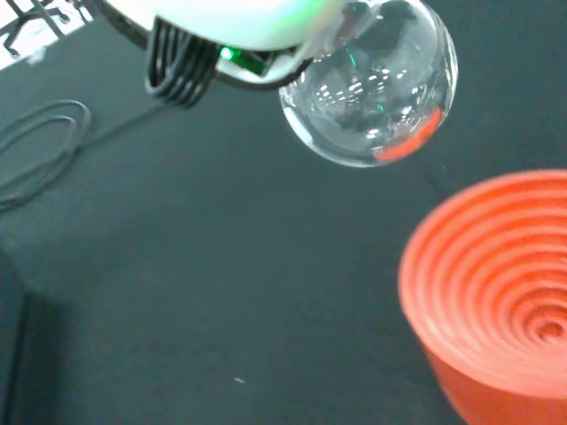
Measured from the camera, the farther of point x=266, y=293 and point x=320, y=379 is point x=266, y=293.
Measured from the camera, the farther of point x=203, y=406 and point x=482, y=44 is point x=482, y=44.
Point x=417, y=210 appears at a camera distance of 12 inches.
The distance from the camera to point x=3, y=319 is 14 inches.
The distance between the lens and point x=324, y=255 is 12 inches.
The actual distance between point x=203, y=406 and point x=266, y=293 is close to 3 inches.
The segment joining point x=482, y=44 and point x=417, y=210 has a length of 6 inches.
